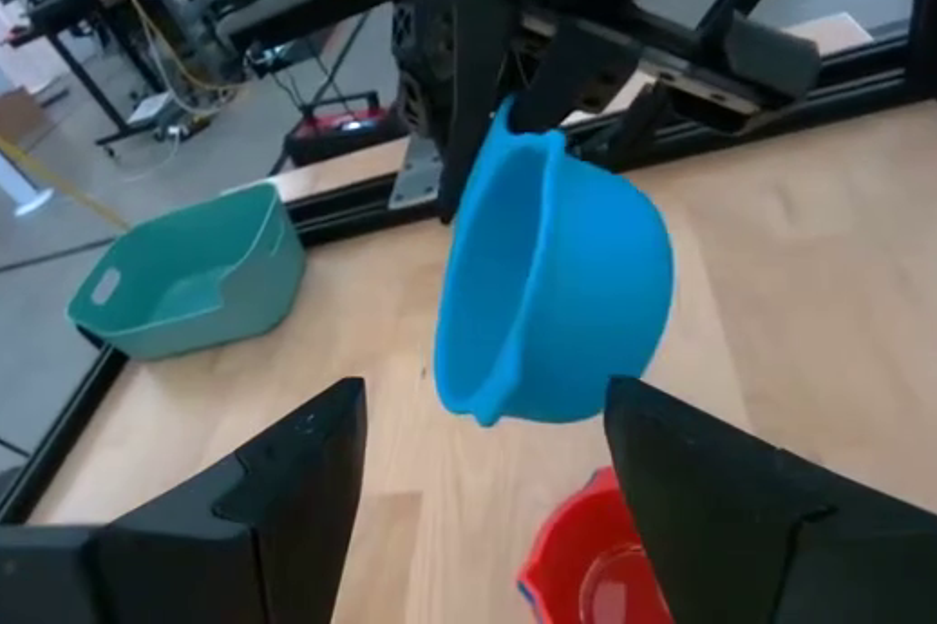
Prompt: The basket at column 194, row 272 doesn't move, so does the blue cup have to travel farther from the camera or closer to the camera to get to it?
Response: Farther.

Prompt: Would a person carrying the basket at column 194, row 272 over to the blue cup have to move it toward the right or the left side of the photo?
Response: Right.

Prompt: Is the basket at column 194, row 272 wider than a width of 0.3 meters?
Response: No.

